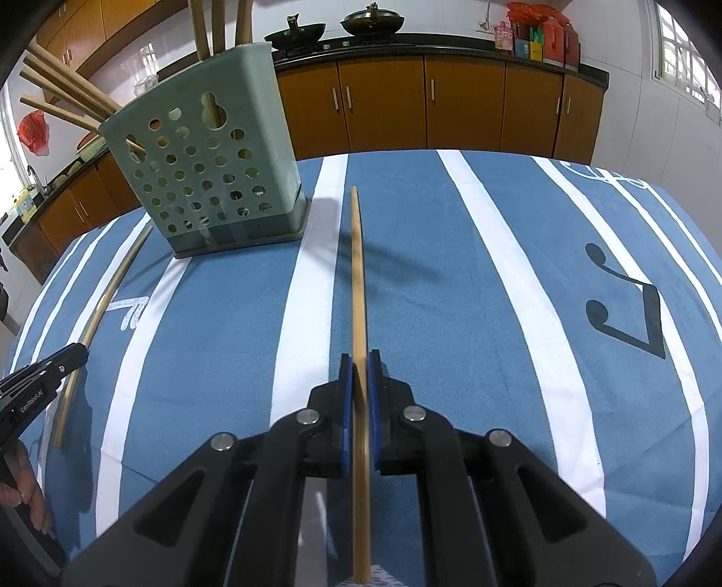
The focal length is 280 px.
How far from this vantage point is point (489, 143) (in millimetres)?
1174

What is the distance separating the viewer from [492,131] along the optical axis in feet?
3.673

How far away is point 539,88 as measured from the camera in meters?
0.886

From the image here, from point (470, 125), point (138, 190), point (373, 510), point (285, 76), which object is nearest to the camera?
point (373, 510)

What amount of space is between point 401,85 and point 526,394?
51.06 inches

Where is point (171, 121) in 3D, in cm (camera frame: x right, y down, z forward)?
(-11.6, -10.6, 11.6)

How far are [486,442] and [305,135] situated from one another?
1.355 metres

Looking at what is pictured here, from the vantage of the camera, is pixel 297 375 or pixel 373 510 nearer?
pixel 373 510

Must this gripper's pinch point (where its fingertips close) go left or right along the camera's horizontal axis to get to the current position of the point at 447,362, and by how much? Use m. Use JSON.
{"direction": "right", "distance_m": 0.041}

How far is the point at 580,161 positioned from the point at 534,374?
6.244ft

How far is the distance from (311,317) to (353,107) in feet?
4.037

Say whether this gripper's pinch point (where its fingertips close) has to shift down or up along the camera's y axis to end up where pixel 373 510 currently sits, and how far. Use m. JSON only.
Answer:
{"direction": "down", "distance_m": 0.051}

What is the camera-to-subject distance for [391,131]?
3.760 ft

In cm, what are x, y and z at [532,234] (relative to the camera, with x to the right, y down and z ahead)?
(13.3, -4.7, 18.1)

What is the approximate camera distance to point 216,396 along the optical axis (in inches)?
4.98

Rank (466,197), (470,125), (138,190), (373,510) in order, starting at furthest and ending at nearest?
1. (470,125)
2. (466,197)
3. (138,190)
4. (373,510)

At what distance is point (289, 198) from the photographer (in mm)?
180

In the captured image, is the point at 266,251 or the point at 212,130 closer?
the point at 212,130

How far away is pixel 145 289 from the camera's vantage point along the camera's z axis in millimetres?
191

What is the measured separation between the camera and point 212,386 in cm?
13.0

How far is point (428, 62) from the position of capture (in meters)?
0.871

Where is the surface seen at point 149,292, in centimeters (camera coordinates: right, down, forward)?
(-18.0, -0.2, 18.8)

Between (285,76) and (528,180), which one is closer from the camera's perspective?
(528,180)

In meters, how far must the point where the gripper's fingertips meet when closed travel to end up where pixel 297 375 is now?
0.032

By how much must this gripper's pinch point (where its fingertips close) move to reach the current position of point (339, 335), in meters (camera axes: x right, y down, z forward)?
(-0.012, -0.015, 0.015)

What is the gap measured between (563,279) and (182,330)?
0.848 feet

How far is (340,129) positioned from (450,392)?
1.299 m
